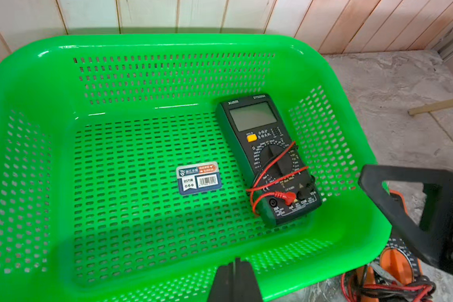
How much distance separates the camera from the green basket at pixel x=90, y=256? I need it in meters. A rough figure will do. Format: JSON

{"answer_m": 0.27}

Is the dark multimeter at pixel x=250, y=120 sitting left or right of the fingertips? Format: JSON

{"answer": "right"}

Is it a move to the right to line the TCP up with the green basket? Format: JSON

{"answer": false}

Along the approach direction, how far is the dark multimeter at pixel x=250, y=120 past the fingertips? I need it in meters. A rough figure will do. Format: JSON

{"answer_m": 0.26}

